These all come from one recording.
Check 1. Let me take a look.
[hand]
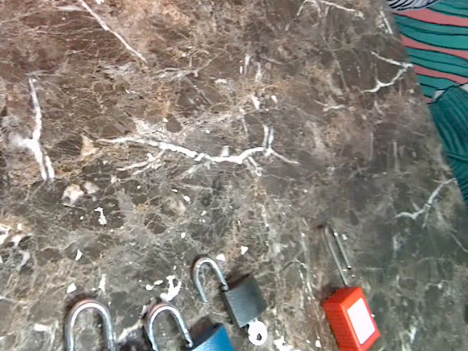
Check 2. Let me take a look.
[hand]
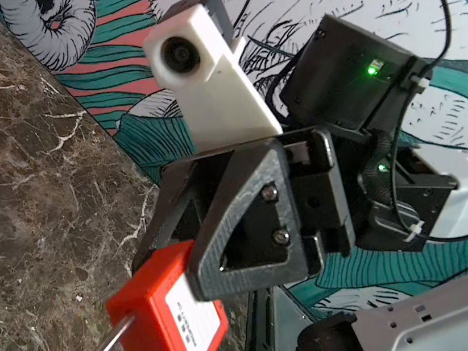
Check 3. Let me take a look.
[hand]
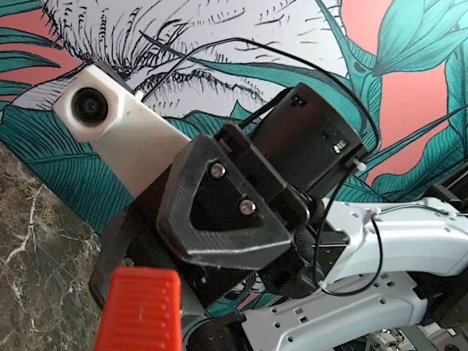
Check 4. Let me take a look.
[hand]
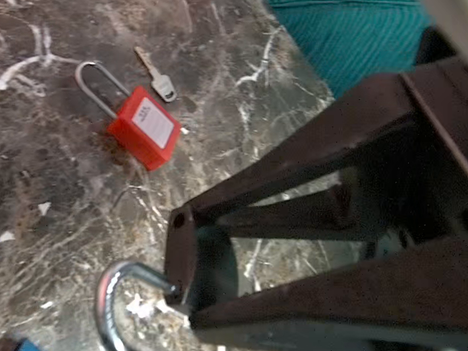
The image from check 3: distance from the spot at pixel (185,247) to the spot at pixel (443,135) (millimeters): 765
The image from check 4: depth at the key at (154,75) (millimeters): 320
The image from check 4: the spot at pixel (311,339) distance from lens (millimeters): 127
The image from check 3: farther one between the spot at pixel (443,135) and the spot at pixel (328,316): spot at pixel (443,135)
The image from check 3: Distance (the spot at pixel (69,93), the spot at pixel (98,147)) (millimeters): 35
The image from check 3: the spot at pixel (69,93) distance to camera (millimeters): 198
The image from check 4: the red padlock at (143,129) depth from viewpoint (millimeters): 260
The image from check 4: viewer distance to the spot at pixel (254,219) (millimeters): 152
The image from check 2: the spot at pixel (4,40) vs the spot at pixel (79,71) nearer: spot at pixel (4,40)
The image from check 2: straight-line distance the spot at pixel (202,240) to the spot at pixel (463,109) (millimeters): 651
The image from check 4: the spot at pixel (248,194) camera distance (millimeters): 130
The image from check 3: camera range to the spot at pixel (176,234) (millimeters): 137
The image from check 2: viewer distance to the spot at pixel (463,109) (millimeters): 696
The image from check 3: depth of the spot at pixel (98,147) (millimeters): 216
